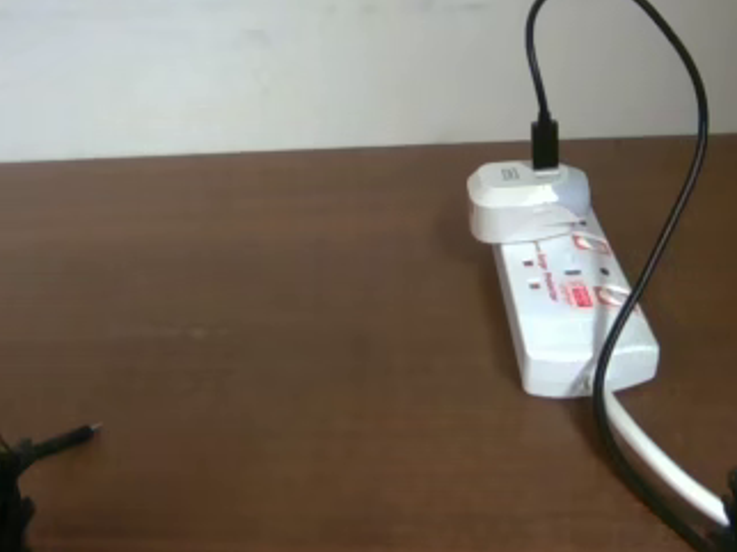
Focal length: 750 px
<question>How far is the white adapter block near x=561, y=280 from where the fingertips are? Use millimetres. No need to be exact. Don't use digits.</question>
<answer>three hundred twelve millimetres</answer>
